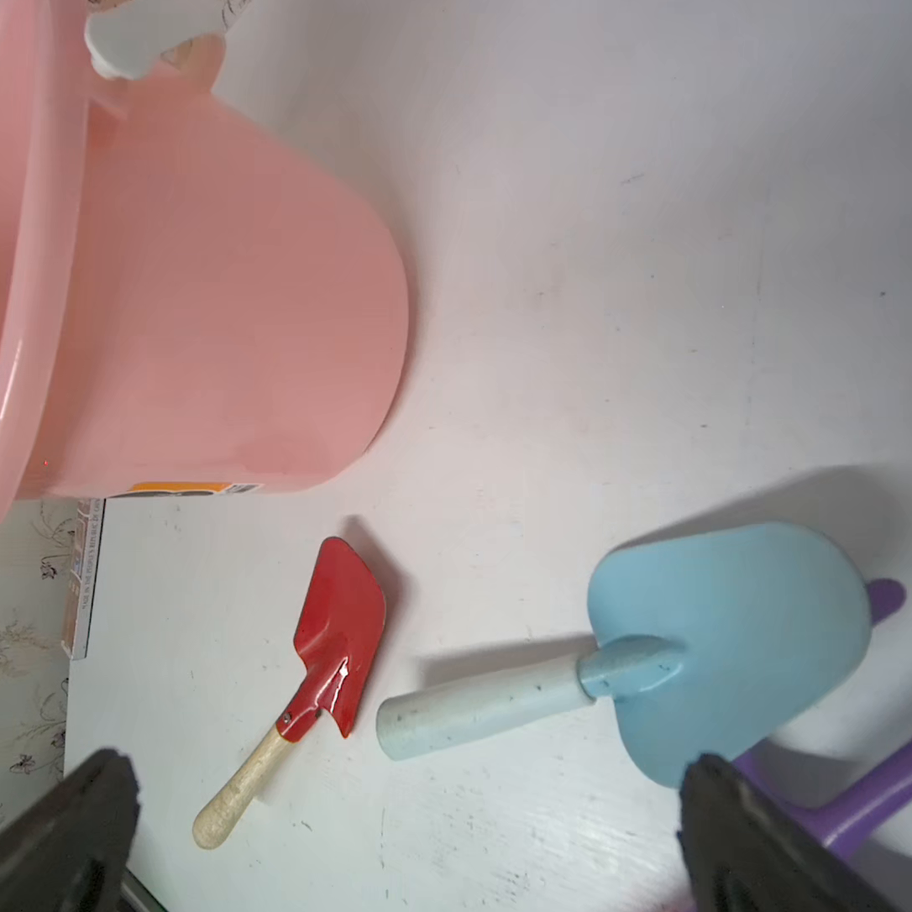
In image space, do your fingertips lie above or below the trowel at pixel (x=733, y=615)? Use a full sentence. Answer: In the picture, the fingertips are below the trowel at pixel (x=733, y=615).
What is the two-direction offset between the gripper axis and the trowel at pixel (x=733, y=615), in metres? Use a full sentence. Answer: The in-plane displacement from the gripper axis to the trowel at pixel (x=733, y=615) amounts to 0.104 m right and 0.031 m down.
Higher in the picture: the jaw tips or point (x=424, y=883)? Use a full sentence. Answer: The jaw tips are higher in the picture.
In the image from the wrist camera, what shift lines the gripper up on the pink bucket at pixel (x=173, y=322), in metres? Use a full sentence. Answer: Aligning the claw with the pink bucket in the gripper's own frame takes 0.081 m left and 0.039 m up.
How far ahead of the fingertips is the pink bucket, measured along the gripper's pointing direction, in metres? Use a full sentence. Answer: Ignoring sideways offset, the pink bucket is ahead of the fingertips along the tool axis by 0.139 m.
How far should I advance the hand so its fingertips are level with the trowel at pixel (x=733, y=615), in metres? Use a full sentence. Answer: Moving straight along its axis, the tool tip reaches the level of the trowel at pixel (x=733, y=615) after 0.076 m.
